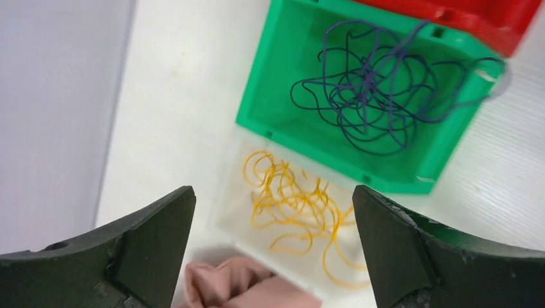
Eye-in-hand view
depth of the surface at column 290, row 208	32.6 cm
camera-to-surface at column 411, row 249 distance	8.5 cm
direct distance the surface at column 235, row 127–the surface at column 290, row 208	12.6 cm
